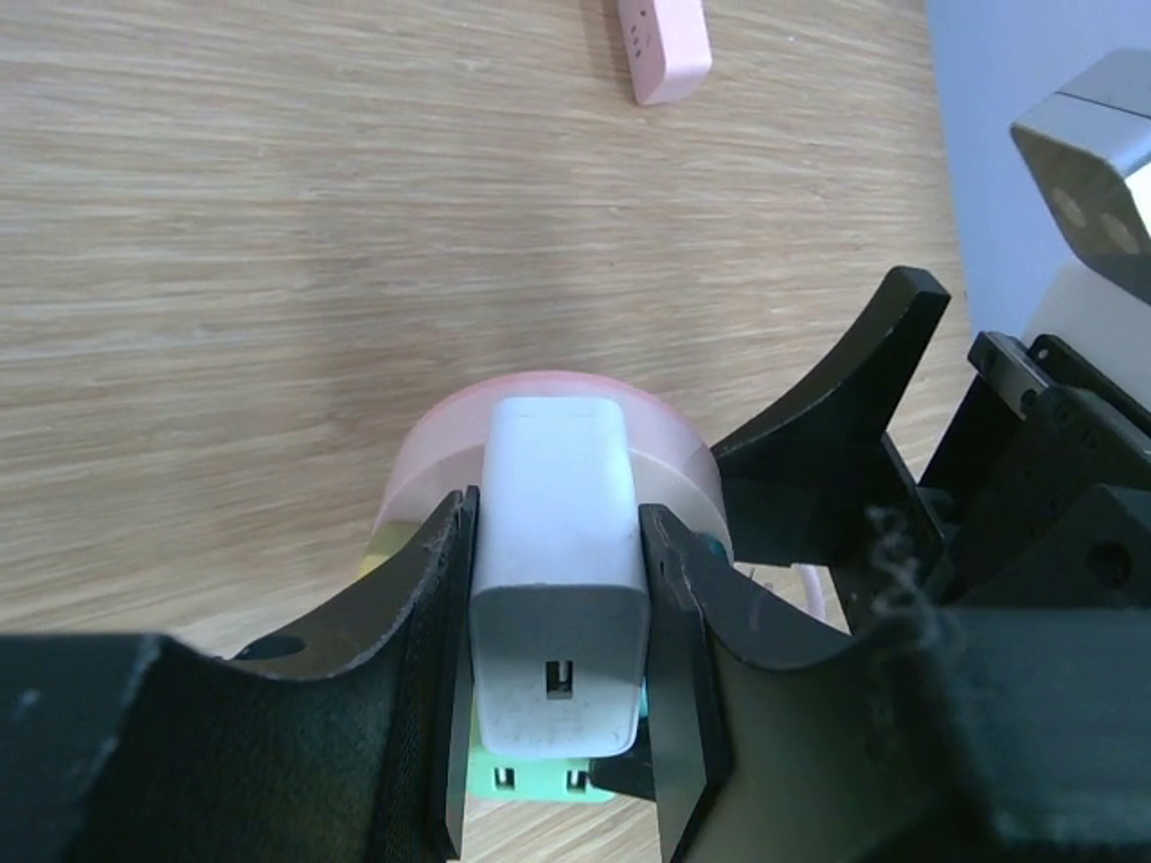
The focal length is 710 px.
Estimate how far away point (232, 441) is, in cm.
25.9
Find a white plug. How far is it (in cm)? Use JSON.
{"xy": [562, 610], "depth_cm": 11.8}
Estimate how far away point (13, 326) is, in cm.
22.5
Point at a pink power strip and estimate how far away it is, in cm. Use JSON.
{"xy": [666, 31], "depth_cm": 33.8}
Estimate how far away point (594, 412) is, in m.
0.155
